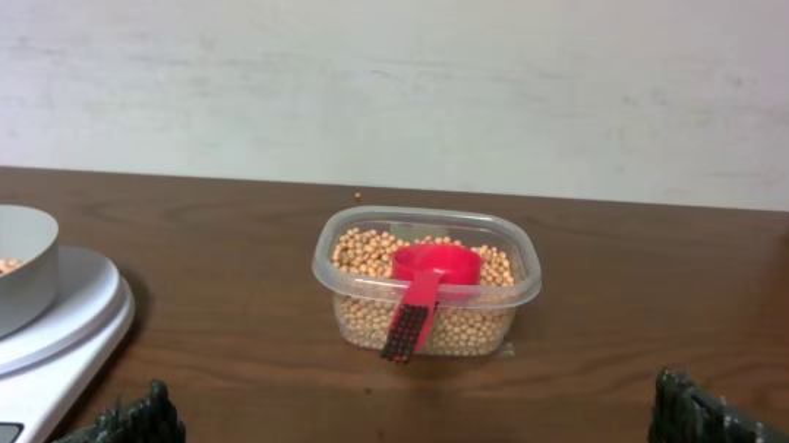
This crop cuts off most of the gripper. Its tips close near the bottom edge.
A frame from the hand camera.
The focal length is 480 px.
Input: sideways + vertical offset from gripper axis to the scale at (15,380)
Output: left 23.3cm / down 11.0cm
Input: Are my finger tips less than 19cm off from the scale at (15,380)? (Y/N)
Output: N
